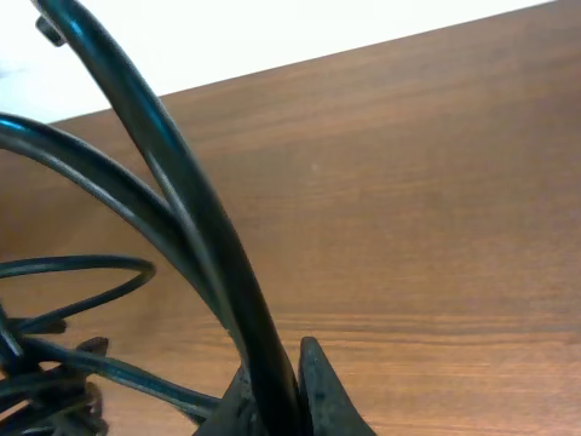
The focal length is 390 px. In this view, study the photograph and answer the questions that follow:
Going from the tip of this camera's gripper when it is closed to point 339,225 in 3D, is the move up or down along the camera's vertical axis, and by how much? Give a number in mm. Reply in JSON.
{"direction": "up", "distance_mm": 25}

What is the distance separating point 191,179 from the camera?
0.060m

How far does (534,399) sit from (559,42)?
41.2cm

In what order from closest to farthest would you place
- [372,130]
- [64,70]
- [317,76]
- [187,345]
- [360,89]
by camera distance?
1. [187,345]
2. [372,130]
3. [360,89]
4. [317,76]
5. [64,70]

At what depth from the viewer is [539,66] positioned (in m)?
0.468

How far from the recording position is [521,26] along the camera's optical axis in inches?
19.66

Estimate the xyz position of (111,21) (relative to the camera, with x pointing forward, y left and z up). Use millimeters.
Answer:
(548, 250, 276)

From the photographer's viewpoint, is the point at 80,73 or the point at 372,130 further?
the point at 80,73

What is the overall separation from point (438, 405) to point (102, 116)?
69.1 centimetres

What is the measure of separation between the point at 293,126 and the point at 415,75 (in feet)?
0.582

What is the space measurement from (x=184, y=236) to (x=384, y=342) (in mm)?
373

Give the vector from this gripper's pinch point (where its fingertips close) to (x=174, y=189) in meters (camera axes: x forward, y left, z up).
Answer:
(-0.035, 0.018, 0.039)

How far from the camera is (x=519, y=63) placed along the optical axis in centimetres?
47.8

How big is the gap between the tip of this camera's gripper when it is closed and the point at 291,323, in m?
0.352

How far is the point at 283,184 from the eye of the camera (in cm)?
51.9

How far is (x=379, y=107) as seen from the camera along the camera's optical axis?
0.520m

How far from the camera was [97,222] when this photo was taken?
60.5 cm

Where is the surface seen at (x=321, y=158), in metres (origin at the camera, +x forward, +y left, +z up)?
(0.517, -0.041, 0.079)

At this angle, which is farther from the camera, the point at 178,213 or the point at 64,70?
the point at 64,70

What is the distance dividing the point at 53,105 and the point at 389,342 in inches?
27.39

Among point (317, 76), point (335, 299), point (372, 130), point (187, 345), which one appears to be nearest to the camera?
point (335, 299)

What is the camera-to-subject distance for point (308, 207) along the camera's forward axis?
1.615 ft

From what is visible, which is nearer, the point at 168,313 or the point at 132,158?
the point at 168,313

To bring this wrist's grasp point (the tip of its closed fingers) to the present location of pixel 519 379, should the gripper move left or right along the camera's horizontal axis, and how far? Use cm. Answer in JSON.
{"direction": "right", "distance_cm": 20.5}

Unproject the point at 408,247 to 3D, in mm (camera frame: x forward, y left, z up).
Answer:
(430, -129, -32)

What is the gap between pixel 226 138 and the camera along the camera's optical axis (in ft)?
1.928

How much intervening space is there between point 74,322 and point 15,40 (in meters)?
0.425
